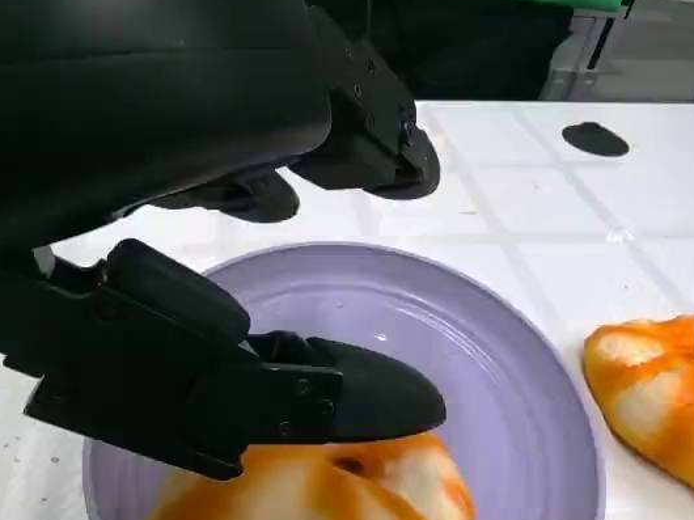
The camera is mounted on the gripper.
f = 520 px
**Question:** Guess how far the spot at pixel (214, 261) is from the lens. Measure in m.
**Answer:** 0.30 meters.

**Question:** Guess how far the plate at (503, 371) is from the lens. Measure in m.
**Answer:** 0.24 meters.

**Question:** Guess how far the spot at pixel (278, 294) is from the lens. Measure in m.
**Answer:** 0.26 meters.

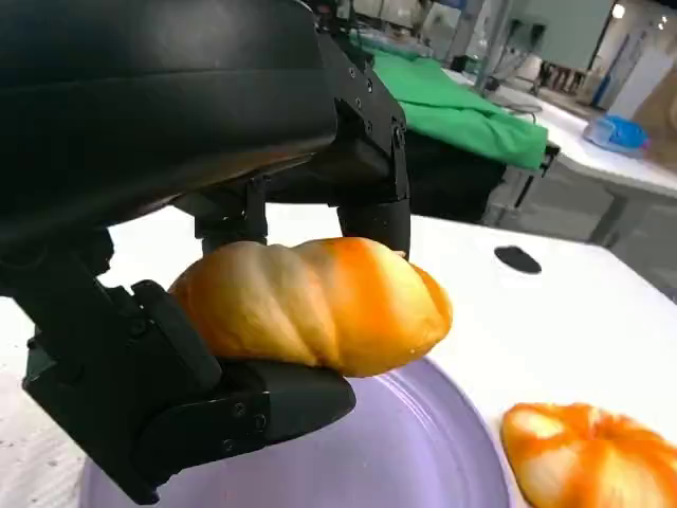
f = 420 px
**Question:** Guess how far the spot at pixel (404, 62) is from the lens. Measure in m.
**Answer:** 1.06 meters.

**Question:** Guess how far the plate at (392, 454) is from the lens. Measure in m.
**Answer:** 0.23 meters.

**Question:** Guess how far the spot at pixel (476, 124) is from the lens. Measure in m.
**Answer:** 0.70 meters.

